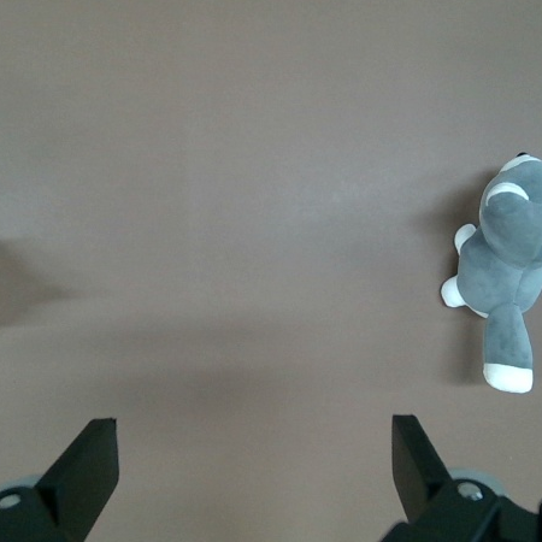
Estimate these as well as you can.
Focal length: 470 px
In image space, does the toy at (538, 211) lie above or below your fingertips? above
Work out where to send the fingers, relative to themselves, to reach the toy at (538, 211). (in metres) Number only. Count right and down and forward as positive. [0.273, -0.068, 0.319]
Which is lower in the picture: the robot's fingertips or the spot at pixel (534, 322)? the robot's fingertips
